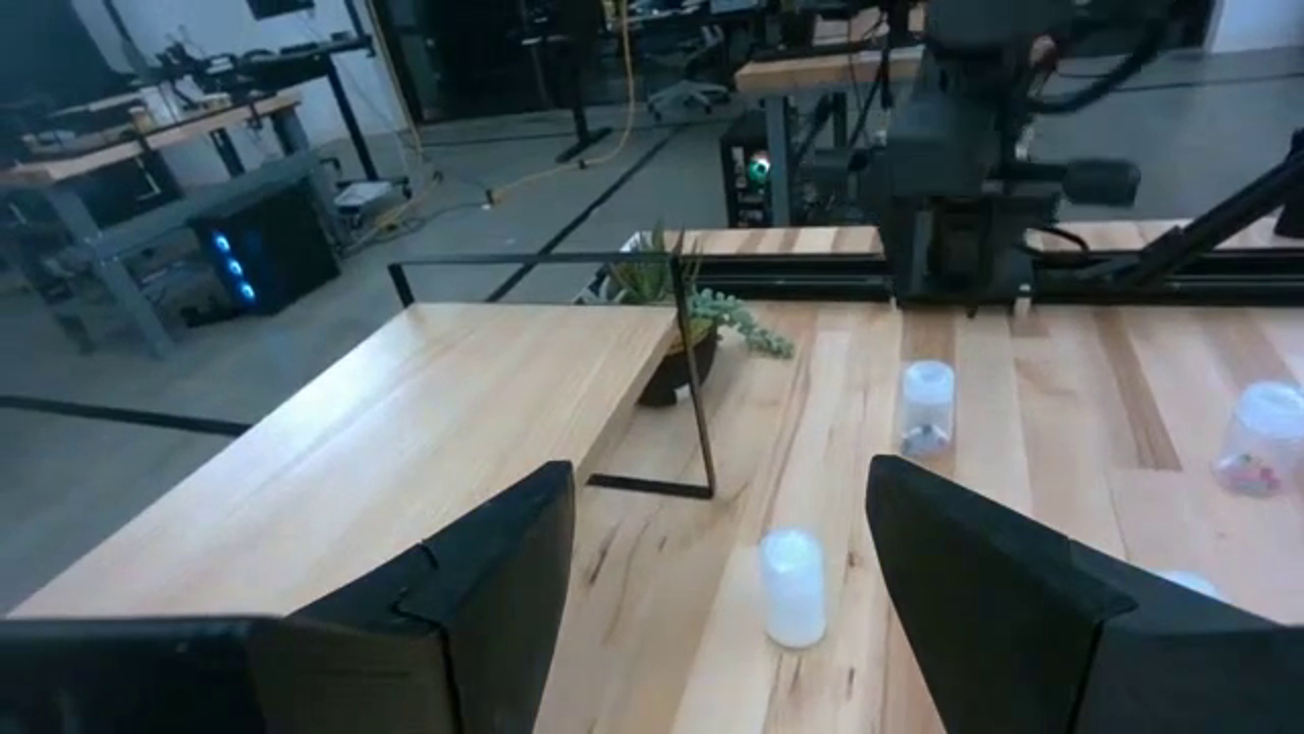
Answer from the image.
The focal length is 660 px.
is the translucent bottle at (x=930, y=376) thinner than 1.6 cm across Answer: nope
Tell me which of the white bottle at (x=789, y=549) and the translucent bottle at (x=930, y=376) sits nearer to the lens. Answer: The nearer one is the white bottle.
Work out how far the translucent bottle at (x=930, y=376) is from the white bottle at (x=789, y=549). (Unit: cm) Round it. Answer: Roughly 18 cm.
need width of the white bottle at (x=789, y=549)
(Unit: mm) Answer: Approximately 30 mm.
